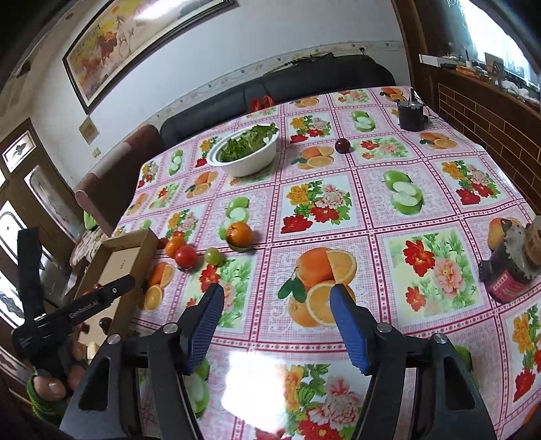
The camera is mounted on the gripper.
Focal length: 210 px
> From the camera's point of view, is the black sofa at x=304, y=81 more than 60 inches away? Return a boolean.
false
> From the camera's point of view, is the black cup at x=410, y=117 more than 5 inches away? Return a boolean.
true
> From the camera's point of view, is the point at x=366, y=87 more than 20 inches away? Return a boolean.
true
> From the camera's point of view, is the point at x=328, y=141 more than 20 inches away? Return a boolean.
false
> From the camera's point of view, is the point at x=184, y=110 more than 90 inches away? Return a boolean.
false
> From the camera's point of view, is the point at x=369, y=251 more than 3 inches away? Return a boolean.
true
